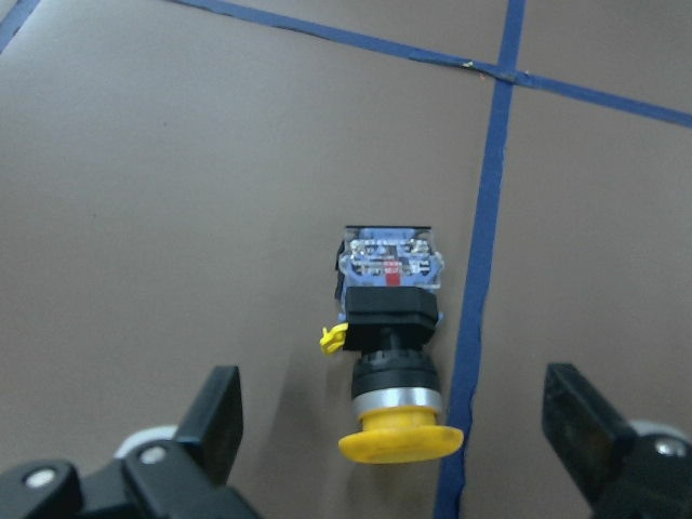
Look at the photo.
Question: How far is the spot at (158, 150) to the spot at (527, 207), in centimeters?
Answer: Best guess: 16.6 centimeters.

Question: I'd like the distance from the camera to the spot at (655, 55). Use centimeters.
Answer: Roughly 28.1 centimeters from the viewpoint.

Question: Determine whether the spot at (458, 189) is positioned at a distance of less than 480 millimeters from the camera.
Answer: Yes

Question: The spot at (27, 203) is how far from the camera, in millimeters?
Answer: 206 millimeters, roughly.

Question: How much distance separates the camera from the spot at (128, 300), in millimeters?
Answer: 192 millimeters or so.

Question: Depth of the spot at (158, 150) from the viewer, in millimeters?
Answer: Somewhere near 223 millimeters.

